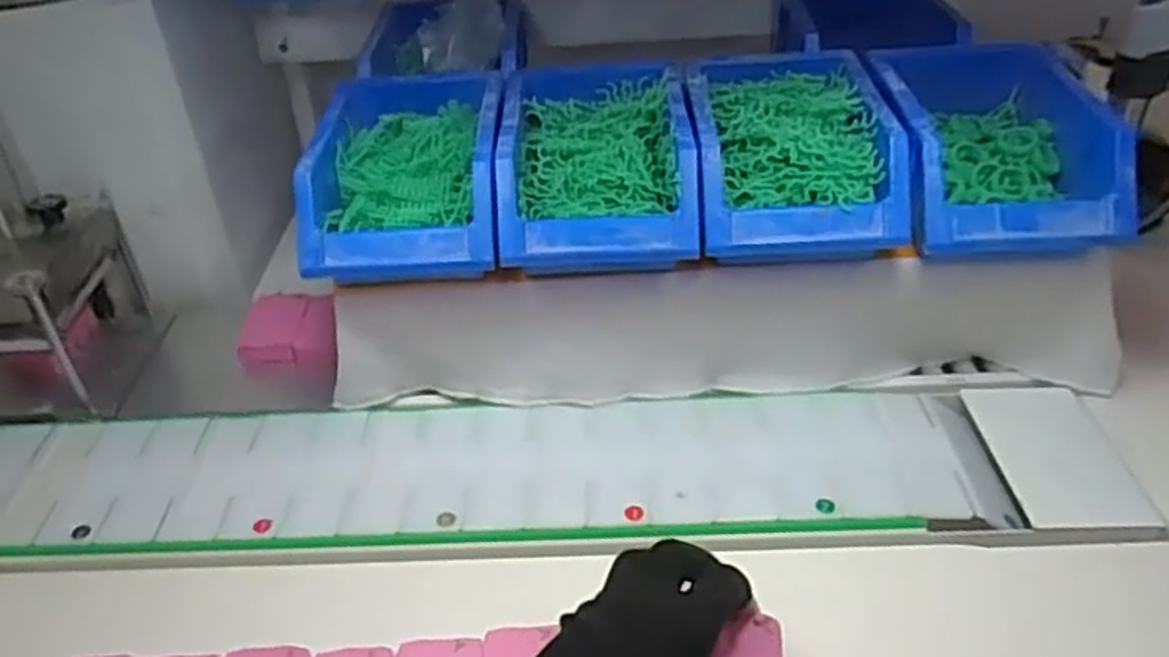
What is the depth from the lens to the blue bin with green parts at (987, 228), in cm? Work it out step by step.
Edge pixels: (869, 53), (1135, 237)
True span across the line of sight ≈ 21.3 cm
Span in pixels = √((1135 - 869)² + (237 - 53)²) = 323 px
Focal length ≈ 890 px
Distance = focal length × true span / span in pixels = 890 × 21.3 / 323 = 58.7 cm
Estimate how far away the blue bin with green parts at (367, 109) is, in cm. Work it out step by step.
Edge pixels: (397, 77), (397, 282)
True span across the line of sight ≈ 14.0 cm
Span in pixels = 282 - 77 = 205 px
Distance = focal length × true span / span in pixels = 890 × 14.0 / 205 = 60.8 cm
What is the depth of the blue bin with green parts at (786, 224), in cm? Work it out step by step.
Edge pixels: (699, 160), (910, 160)
True span across the line of sight ≈ 14.2 cm
Span in pixels = 910 - 699 = 211 px
Distance = focal length × true span / span in pixels = 890 × 14.2 / 211 = 59.9 cm
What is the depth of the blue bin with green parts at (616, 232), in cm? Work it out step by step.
Edge pixels: (597, 65), (597, 272)
True span across the line of sight ≈ 14.0 cm
Span in pixels = 272 - 65 = 207 px
Distance = focal length × true span / span in pixels = 890 × 14.0 / 207 = 60.2 cm
